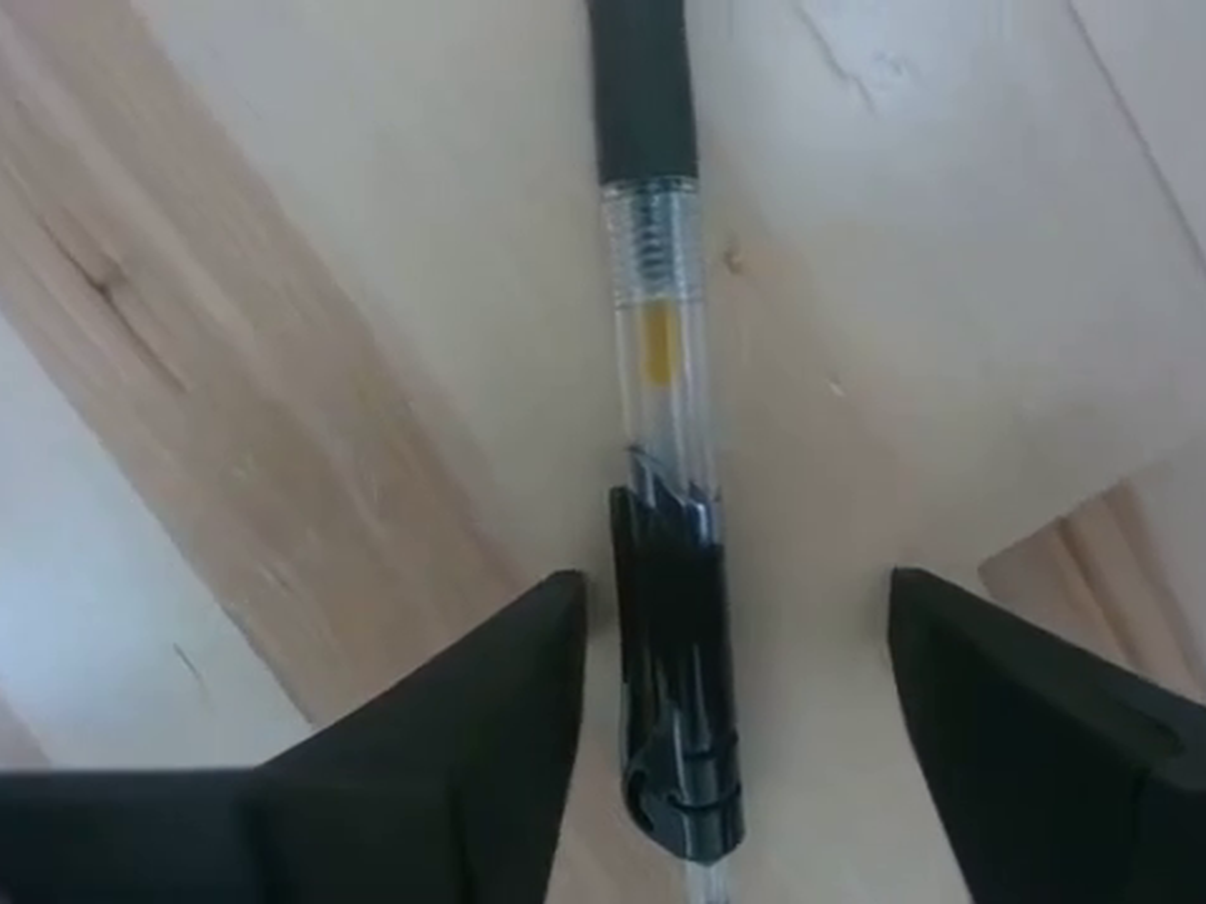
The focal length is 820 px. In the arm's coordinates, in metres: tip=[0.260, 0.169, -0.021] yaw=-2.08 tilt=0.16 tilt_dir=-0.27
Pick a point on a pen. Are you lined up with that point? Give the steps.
Pen: at (682, 742)
Spot straight below the gripper: (736, 593)
Gap right in the picture ≈ -0.007 m
Gap up in the picture ≈ -0.016 m
Picture right, in the arm's axes = (cos(yaw), sin(yaw)) = (cos(-2.08), sin(-2.08)) = (-0.487, -0.873)
Picture up, in the arm's axes = (-sin(yaw), cos(yaw)) = (0.873, -0.487)
Move = gap right × picture right + gap up × picture up = -0.007 × (-0.487, -0.873) + (-0.016) × (0.873, -0.487) = (-0.011, 0.014) m
Goal = tip + move = (0.260, 0.169) + (-0.011, 0.014) = (0.249, 0.183) m
Length of the move = √((-0.011)² + 0.014²) = 0.018 m
Lined up (within 0.02 m)? 0.018 < 0.02, so yes
